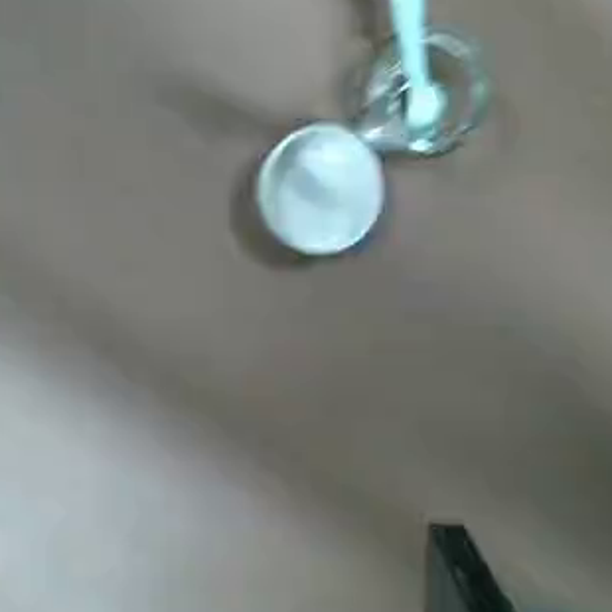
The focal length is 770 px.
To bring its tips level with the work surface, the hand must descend 34 cm.
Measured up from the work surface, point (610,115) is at 0 cm.
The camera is 49 cm above the work surface.
